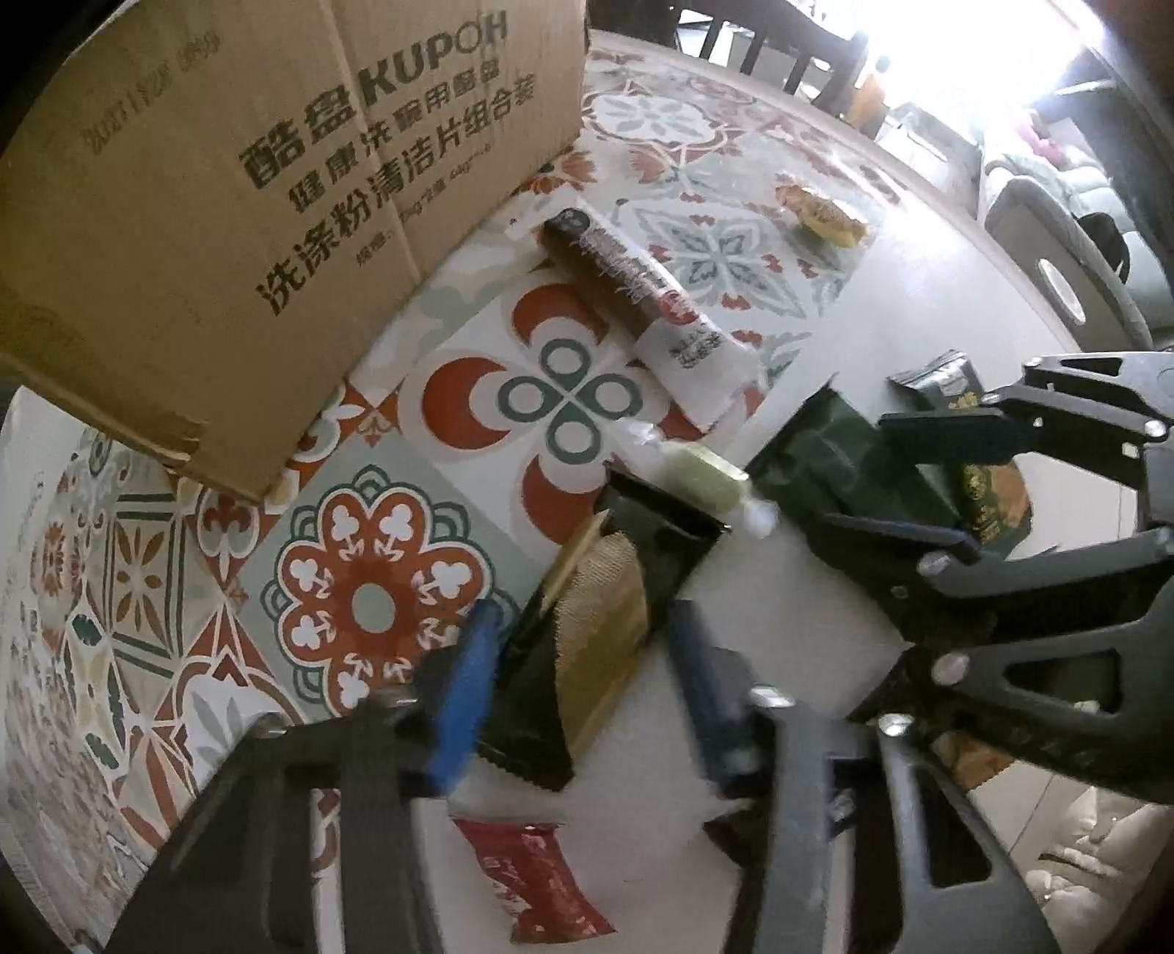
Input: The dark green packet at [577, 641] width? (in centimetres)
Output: 3.3
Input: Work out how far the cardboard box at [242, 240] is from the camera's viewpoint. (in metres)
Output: 0.070
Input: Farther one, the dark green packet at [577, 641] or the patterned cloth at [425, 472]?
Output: patterned cloth
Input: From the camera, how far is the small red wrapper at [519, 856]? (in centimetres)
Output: 9.0
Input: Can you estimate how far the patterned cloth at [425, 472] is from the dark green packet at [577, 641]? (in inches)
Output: 2.7
